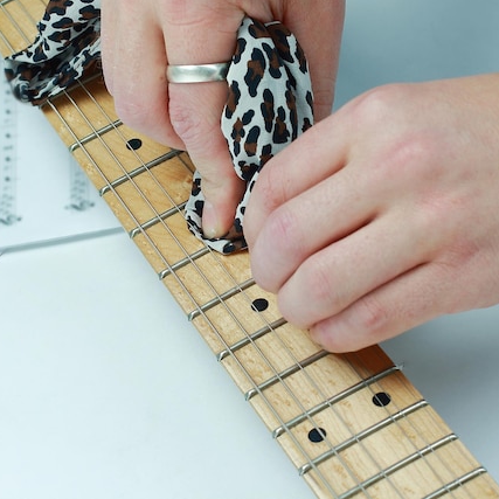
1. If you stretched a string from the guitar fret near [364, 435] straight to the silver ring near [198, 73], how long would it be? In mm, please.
142 mm
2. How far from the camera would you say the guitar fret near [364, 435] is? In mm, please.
552 mm
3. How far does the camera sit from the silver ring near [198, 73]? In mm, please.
579 mm
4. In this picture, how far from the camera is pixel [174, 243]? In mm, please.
617 mm
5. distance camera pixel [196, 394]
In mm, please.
600 mm
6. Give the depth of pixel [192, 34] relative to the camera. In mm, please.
574 mm
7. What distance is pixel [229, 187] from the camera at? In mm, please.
598 mm
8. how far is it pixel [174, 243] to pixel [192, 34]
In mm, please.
87 mm
